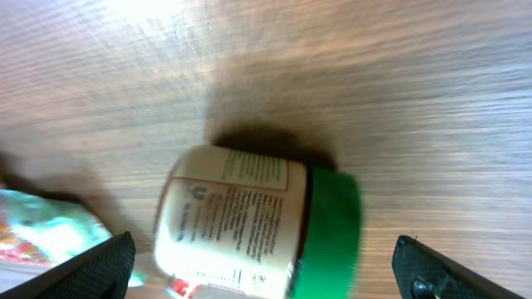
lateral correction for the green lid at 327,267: Right
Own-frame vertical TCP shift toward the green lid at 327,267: Down
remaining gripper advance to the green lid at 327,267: 8 mm
